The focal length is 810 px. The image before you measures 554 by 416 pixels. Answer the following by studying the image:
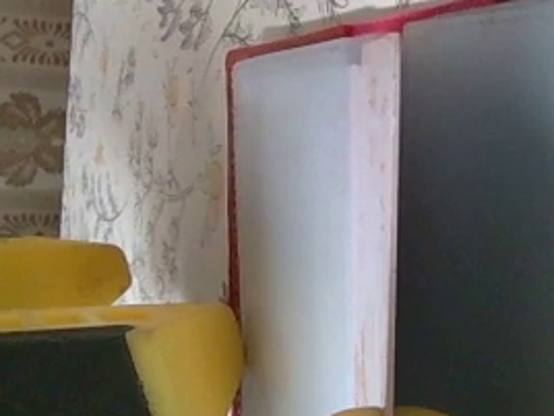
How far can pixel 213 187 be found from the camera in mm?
234

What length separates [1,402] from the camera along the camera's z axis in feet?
0.46

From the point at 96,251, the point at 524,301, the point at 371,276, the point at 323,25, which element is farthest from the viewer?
the point at 96,251

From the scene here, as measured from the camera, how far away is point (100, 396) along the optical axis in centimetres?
14.7

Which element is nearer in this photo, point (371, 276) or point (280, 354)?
point (371, 276)

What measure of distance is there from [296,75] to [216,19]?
0.278 feet

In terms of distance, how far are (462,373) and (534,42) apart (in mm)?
46

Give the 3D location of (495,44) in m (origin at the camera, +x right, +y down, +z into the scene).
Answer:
(0.028, -0.021, 0.100)

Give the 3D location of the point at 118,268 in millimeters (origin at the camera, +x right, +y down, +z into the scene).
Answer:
(-50, 19, 271)

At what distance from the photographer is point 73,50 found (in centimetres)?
50.8

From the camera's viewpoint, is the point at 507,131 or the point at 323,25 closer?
the point at 507,131

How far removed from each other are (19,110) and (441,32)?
52.7 cm

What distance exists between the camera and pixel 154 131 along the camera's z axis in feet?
1.00

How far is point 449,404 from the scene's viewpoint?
11.3 centimetres

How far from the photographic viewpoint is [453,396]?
0.11 metres

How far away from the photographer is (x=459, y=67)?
108 mm

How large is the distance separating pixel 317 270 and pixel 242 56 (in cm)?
5.7
